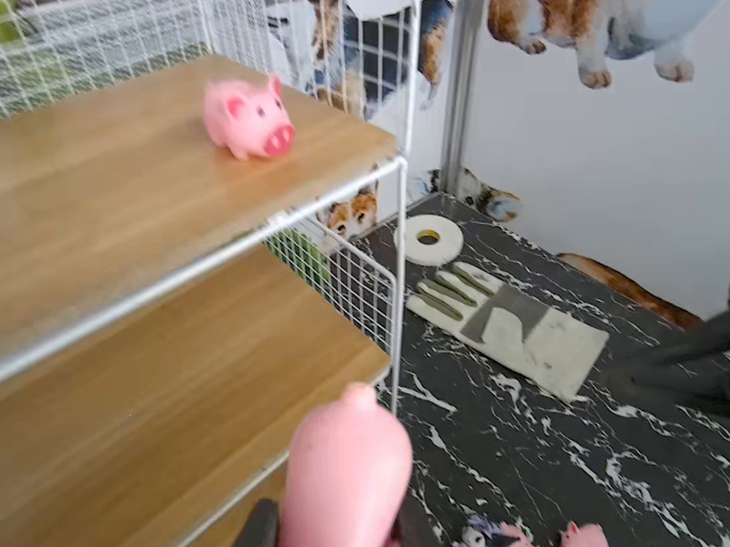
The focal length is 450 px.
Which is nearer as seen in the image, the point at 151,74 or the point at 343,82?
the point at 151,74

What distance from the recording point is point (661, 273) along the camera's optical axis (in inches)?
27.86

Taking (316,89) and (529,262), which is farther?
(529,262)

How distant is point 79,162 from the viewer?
209mm

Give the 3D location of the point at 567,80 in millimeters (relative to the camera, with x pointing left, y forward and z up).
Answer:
(-303, 693, 273)

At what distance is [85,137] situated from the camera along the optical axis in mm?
227

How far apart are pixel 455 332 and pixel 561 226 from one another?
0.991ft

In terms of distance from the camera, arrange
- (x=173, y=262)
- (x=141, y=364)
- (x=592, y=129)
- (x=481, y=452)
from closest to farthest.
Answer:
1. (x=173, y=262)
2. (x=141, y=364)
3. (x=481, y=452)
4. (x=592, y=129)

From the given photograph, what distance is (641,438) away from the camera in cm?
55.3

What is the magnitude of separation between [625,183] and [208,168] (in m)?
0.677

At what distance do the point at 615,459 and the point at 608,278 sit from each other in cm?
33.3

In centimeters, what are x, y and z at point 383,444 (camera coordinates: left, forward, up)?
(-0.3, 8.6, -3.1)

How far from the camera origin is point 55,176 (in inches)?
7.87

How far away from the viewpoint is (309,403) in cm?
30.1

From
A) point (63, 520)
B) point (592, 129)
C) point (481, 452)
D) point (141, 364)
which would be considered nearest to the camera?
point (63, 520)

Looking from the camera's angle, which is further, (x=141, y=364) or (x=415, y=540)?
(x=141, y=364)

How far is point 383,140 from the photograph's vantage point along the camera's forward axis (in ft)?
0.702

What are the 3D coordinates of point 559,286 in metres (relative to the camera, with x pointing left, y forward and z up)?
(-0.306, 0.729, -0.018)

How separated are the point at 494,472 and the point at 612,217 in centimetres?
43.4

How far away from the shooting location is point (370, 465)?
0.083 meters

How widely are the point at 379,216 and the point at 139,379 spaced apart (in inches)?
23.85

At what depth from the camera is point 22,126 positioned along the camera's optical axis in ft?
0.792

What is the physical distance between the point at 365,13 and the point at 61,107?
1.642 feet
